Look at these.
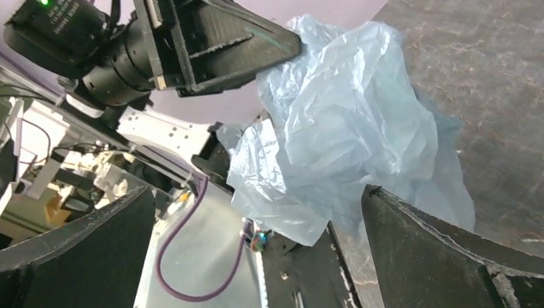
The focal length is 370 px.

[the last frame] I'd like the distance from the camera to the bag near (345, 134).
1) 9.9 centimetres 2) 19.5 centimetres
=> 2) 19.5 centimetres
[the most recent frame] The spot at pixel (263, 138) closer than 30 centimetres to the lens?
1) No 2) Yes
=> 2) Yes
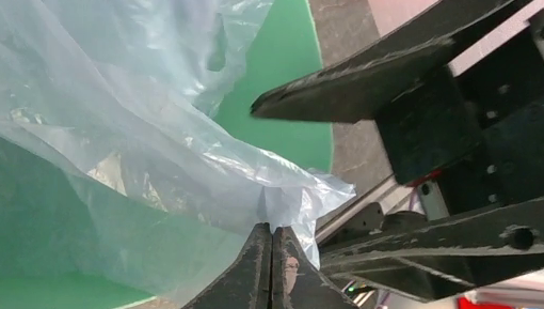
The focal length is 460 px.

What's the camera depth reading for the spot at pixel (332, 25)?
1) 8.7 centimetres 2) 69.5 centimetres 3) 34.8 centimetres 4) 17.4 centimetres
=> 2) 69.5 centimetres
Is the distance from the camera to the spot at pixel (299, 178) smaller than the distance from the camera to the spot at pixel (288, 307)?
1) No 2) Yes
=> 1) No
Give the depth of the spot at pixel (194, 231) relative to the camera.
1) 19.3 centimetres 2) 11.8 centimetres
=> 1) 19.3 centimetres
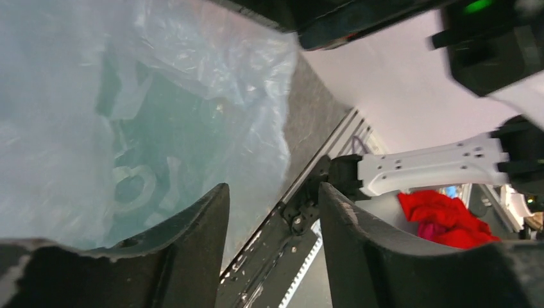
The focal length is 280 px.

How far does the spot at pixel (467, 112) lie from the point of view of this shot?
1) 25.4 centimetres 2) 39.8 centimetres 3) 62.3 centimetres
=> 3) 62.3 centimetres
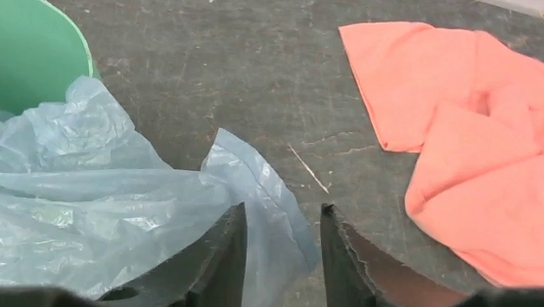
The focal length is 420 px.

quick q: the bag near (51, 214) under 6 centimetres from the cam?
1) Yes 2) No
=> 2) No
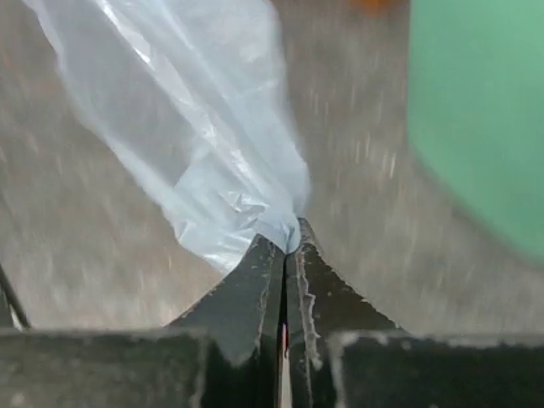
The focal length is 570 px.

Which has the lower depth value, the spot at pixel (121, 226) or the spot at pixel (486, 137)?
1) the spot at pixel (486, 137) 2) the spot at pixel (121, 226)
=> 1) the spot at pixel (486, 137)
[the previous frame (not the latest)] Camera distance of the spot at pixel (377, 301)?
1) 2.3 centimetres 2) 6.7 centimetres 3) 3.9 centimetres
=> 2) 6.7 centimetres
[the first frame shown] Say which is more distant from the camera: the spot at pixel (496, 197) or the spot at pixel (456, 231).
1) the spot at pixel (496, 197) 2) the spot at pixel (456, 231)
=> 1) the spot at pixel (496, 197)
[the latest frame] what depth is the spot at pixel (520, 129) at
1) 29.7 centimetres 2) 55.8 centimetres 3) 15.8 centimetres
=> 1) 29.7 centimetres
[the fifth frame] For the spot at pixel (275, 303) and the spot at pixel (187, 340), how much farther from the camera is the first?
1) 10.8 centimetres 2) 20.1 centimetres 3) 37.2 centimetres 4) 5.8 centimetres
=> 4) 5.8 centimetres
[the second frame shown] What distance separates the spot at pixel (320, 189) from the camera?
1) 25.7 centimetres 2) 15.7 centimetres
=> 2) 15.7 centimetres
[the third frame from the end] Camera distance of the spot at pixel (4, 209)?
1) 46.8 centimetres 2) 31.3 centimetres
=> 2) 31.3 centimetres
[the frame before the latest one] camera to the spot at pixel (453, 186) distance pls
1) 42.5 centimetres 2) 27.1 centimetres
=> 1) 42.5 centimetres
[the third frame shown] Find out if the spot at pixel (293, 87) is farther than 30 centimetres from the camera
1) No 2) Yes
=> 2) Yes
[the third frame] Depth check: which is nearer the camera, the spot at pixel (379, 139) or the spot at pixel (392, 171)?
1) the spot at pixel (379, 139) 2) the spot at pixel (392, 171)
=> 2) the spot at pixel (392, 171)
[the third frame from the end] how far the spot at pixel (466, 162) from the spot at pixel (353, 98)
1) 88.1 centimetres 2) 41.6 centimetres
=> 2) 41.6 centimetres
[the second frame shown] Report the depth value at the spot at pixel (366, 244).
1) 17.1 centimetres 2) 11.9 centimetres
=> 1) 17.1 centimetres
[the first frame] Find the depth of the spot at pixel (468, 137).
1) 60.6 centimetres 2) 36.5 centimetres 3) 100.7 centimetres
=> 2) 36.5 centimetres
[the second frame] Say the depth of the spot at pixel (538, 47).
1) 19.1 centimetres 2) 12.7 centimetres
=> 1) 19.1 centimetres
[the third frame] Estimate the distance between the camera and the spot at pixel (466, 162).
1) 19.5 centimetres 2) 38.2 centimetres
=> 2) 38.2 centimetres
